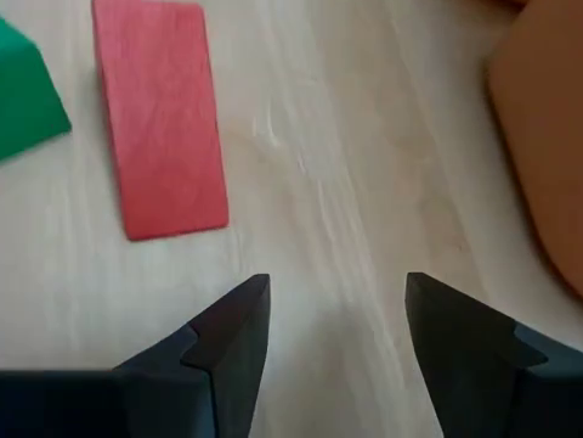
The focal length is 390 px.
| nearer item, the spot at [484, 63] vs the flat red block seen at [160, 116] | the flat red block seen at [160, 116] |
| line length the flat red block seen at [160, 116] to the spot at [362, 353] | 3.6 inches |
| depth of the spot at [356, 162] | 5.9 inches |
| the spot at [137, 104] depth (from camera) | 4.2 inches |
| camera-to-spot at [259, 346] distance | 3.7 inches |
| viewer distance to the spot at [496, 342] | 2.6 inches |
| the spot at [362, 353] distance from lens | 4.7 inches |
